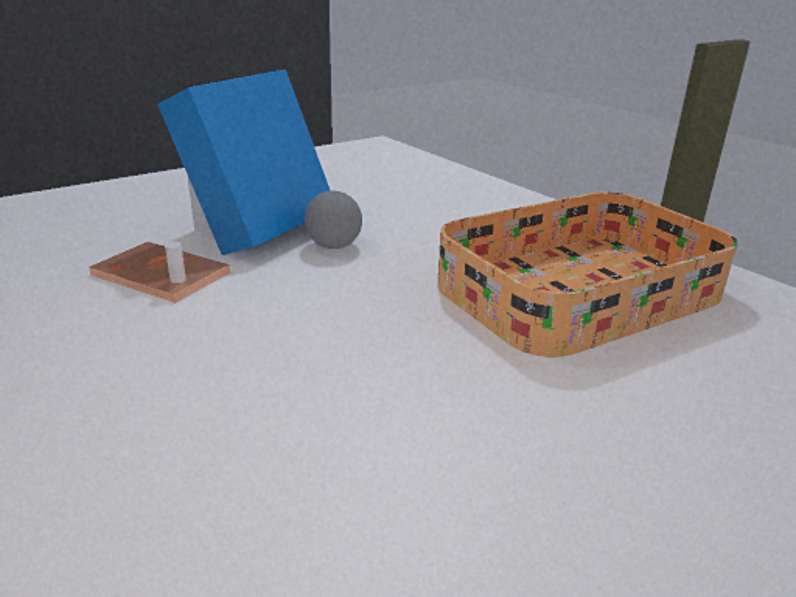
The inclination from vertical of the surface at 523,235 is 0°.
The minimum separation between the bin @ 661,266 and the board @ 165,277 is 18.8 centimeters.
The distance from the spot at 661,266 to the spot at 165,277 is 45.6 centimeters.
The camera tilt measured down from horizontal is 28°.
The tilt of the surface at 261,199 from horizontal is 66°.
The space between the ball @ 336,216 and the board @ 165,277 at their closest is 8.3 centimeters.
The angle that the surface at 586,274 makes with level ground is 0°.
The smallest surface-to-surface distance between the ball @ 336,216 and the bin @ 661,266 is 9.5 centimeters.
